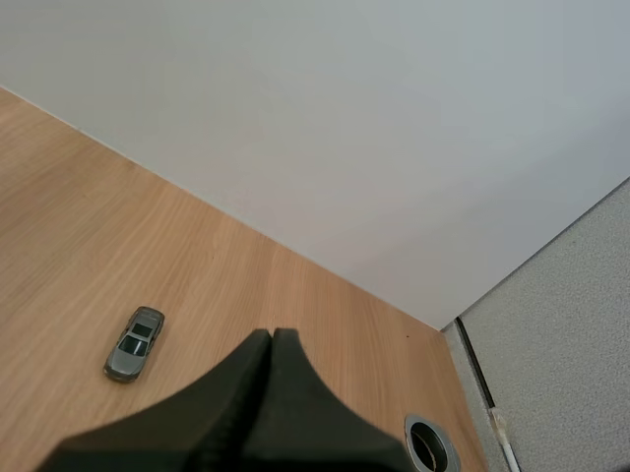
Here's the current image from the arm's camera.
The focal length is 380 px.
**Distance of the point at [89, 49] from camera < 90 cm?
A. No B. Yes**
B. Yes

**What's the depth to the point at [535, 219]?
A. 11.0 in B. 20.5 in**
B. 20.5 in

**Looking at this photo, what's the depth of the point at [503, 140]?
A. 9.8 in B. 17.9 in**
B. 17.9 in

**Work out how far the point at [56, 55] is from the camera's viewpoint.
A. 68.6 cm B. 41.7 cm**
B. 41.7 cm

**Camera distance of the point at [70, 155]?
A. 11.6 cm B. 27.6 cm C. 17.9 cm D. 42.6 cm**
D. 42.6 cm

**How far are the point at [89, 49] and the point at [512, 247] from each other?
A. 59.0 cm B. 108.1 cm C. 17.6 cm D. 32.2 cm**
A. 59.0 cm

